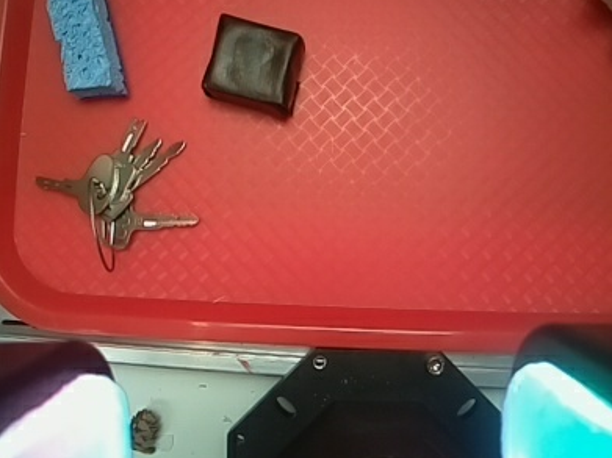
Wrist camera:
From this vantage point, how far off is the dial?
Not found.
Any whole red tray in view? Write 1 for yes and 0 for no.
1
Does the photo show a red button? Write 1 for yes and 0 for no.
0
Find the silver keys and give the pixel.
(118, 196)
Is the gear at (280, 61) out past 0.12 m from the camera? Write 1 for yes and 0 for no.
Not in frame.
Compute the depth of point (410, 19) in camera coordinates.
0.29 m.
